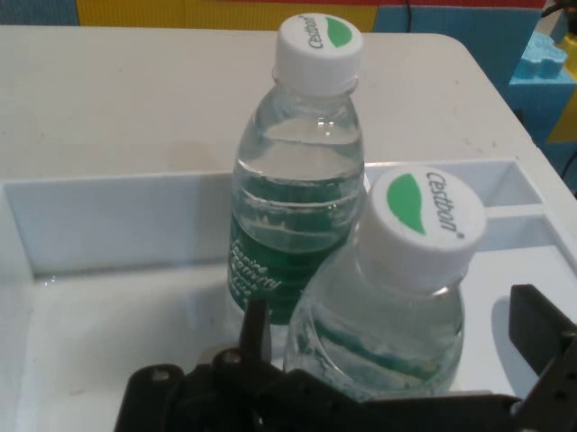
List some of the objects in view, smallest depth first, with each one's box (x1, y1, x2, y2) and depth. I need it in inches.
- clear plastic water bottle: [284, 166, 486, 400], 6.3 in
- clear plastic water bottle: [228, 14, 364, 348], 8.8 in
- white plastic tray: [0, 160, 577, 432], 13.2 in
- light blue foam block: [504, 32, 577, 147], 42.0 in

